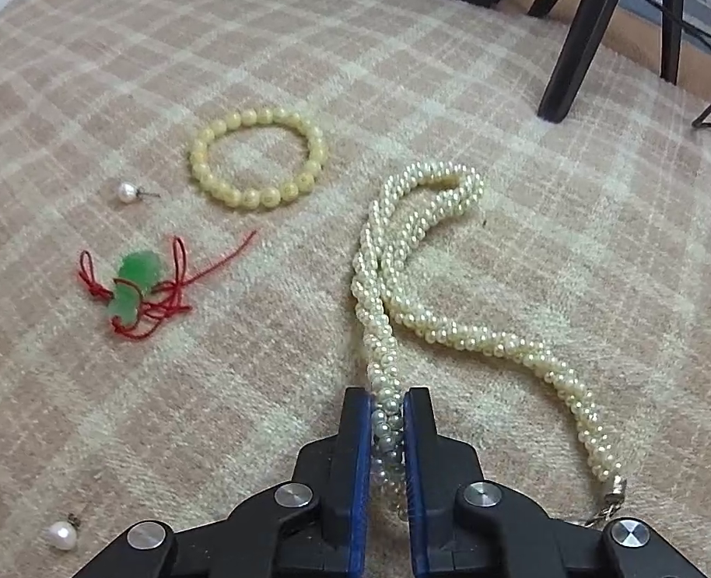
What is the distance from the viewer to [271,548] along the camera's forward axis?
66mm

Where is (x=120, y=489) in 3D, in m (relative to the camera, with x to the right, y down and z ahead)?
(-0.070, 0.059, 0.121)

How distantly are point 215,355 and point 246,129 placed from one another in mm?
109

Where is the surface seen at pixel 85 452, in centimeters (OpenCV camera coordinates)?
(-8.4, 5.1, 12.6)

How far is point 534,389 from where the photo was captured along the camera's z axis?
0.141 m

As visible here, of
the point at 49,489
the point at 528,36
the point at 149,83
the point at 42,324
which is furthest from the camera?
the point at 528,36

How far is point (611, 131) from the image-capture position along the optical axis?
214 mm

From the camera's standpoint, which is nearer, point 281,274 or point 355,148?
point 281,274

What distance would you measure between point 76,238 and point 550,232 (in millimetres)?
189

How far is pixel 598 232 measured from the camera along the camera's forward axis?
0.578 feet

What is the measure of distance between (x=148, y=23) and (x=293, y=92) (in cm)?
14.2

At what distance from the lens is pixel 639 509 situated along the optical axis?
0.118 metres

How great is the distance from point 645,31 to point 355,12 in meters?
0.235

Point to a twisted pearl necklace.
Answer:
(397, 265)

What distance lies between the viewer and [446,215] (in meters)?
0.176

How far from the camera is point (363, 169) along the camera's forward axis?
0.191 metres

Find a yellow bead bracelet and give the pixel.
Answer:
(258,159)

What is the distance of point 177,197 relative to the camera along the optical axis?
18.1cm

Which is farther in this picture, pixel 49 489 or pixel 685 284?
pixel 685 284
